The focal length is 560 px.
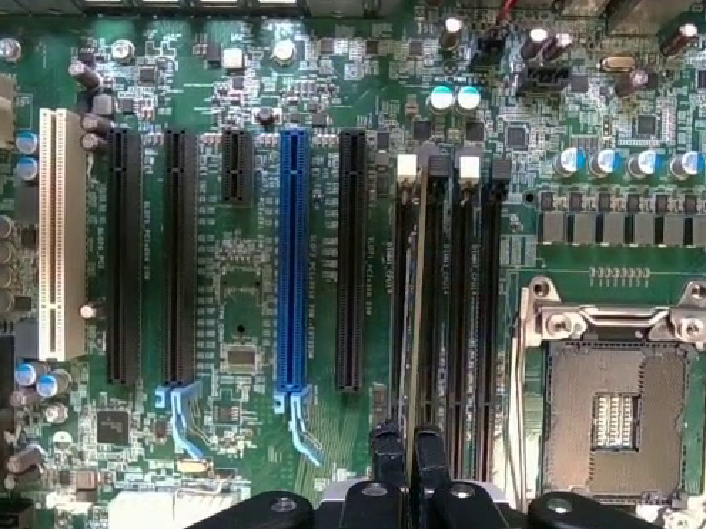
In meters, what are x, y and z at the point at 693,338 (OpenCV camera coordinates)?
(0.119, 0.026, 0.191)

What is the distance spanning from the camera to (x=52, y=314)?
0.624 ft

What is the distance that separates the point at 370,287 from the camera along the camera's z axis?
0.201 metres

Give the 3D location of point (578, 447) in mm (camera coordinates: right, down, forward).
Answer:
(80, 65, 196)

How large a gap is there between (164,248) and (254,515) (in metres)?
0.123

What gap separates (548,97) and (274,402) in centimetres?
14.3

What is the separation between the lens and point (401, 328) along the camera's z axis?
0.653ft

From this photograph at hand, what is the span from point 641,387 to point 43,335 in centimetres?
20.9

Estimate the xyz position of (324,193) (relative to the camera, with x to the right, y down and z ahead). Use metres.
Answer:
(-0.010, -0.025, 0.202)

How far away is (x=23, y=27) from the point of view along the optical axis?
20.6 centimetres

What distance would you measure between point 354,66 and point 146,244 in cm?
9.8

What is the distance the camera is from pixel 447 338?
0.197 metres

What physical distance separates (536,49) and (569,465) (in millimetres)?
146

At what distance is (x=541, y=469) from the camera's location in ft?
0.643

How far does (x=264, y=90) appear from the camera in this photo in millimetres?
204

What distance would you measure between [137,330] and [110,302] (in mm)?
14

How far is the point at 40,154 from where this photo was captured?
0.190m

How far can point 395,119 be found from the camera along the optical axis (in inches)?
7.94
